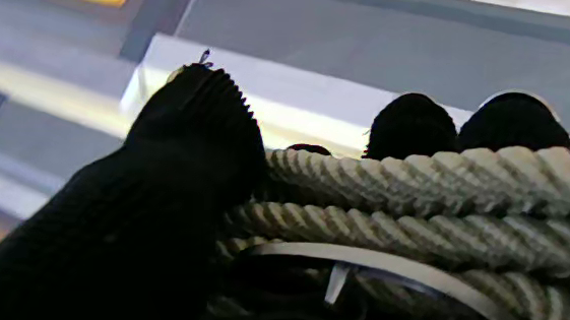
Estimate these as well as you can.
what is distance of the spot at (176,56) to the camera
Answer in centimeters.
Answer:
Roughly 52.5 cm
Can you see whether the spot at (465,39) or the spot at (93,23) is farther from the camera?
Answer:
The spot at (93,23)
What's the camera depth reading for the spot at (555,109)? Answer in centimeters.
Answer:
Roughly 35.7 cm
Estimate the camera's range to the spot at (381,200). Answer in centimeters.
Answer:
Roughly 8.5 cm
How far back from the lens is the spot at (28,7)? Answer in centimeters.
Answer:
Roughly 62.9 cm
